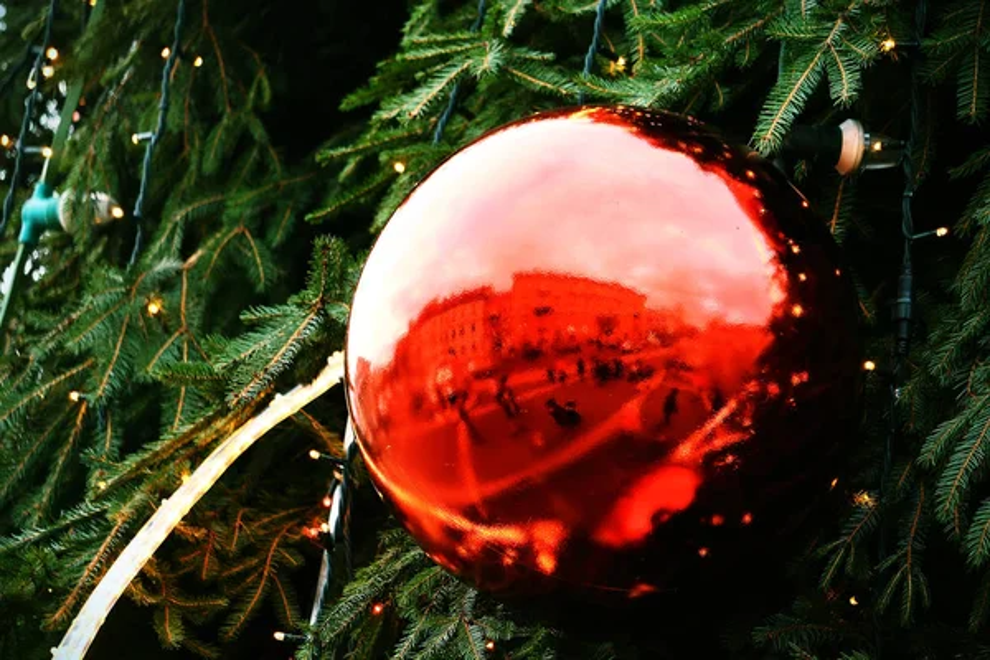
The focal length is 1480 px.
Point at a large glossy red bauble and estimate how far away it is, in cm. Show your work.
Location: (599, 355)
Edge pixels: (357, 424), (847, 286)
Size in pixels = √((847 − 357)² + (424 − 286)²) = 509 px
Physical size ≈ 29.0 cm
Depth = focal length × physical size ÷ size in pixels = 1480 × 29.0 ÷ 509 = 84.3 cm
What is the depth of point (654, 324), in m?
0.816
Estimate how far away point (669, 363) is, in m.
0.816
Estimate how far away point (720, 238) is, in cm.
84.2
